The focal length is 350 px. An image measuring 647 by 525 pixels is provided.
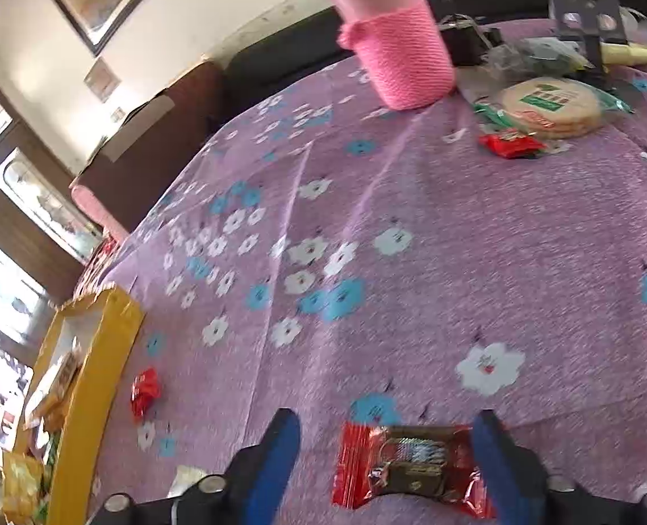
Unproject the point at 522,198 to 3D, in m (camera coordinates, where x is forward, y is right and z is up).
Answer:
(0.167, 0.106, 0.039)

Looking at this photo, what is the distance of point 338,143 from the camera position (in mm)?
307

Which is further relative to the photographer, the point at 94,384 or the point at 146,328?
the point at 146,328

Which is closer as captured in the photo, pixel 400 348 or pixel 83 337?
pixel 400 348

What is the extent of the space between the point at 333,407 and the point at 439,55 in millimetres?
301

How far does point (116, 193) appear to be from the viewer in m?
1.24

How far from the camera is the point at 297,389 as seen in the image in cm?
16.8

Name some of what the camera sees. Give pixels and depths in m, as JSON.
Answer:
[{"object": "pink bottle", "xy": [397, 37], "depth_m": 0.252}, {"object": "purple cloth", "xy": [573, 276], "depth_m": 0.126}, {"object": "yellow box", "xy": [90, 383], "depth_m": 0.250}, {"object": "red candy", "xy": [411, 469], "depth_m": 0.097}]

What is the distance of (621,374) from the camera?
0.294ft

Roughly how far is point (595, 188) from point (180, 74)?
2265 mm

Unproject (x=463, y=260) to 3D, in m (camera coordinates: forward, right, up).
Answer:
(0.164, 0.069, 0.002)

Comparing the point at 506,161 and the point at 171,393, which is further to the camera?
the point at 171,393

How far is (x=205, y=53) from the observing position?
1.66 metres

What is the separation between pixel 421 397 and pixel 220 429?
4.64 inches

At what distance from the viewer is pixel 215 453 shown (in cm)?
16.9

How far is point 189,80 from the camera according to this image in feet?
4.93

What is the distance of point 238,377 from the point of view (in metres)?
0.20

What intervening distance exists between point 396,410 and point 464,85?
29.6 cm
